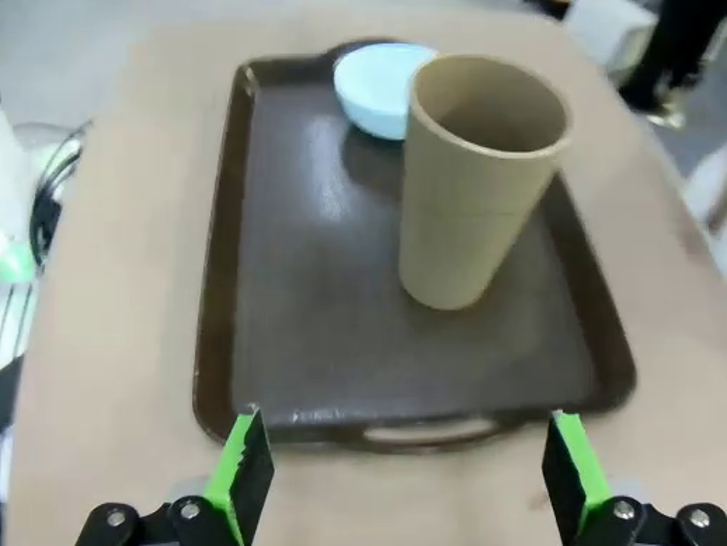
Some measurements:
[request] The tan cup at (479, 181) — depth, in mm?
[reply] 234 mm
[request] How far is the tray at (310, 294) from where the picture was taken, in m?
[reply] 0.359 m
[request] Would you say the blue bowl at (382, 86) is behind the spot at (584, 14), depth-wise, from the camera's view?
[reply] no
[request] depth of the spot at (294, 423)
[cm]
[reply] 30.6 cm
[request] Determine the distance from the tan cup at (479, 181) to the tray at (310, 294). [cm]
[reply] 16.6 cm
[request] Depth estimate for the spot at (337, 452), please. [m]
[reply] 0.300 m
